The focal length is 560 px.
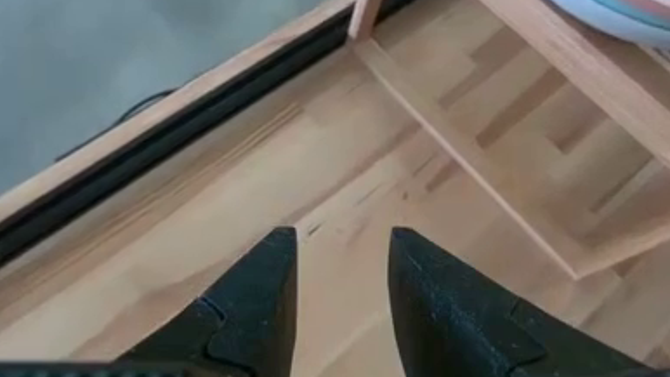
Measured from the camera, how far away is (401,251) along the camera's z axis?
0.327 feet

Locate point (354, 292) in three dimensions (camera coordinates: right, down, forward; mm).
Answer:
(13, 71, 393)

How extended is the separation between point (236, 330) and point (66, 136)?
140.8 centimetres

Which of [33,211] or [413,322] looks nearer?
[413,322]

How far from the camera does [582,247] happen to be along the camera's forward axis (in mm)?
428

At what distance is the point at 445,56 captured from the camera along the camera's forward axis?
0.484 m

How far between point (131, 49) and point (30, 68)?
25.5 centimetres

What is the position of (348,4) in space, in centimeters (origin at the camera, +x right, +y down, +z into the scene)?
(1.1, -15.9, 47.8)

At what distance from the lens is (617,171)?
0.464 meters

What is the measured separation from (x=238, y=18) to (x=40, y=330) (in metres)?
1.298

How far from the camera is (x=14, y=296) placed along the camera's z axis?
358 mm

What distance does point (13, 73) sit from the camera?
1.353 m

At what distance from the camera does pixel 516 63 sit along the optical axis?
49.3cm

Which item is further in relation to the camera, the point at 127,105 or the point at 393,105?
the point at 127,105

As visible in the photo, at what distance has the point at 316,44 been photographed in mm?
452

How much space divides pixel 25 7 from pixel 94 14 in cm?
18.4

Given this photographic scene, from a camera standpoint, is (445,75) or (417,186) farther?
(445,75)
